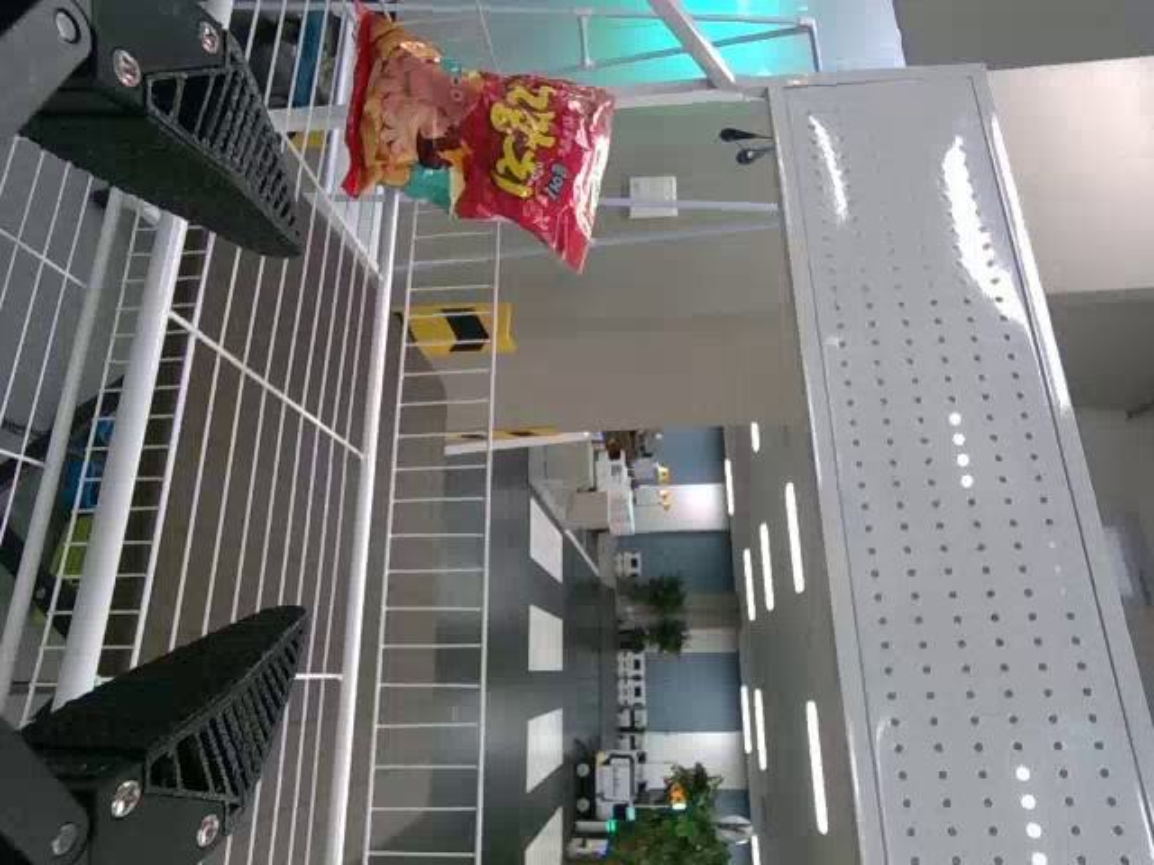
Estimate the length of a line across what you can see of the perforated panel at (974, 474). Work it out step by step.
Actual span ≈ 19.1 cm
Edge pixels: (820, 497), (1083, 459)
Apparent span = √((1083 - 820)² + (497 - 459)²) = 266 px
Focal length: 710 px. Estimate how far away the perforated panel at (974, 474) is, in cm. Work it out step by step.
Distance from the camera = focal length · actual span / apparent span = 710 · 19.1 / 266 = 51.0 cm
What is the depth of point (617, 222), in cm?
181.0
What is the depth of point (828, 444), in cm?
52.6
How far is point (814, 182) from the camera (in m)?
0.60
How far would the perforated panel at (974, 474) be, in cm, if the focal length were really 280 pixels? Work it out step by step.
Distance from the camera = focal length · actual span / apparent span = 280 · 19.1 / 266 = 20.1 cm
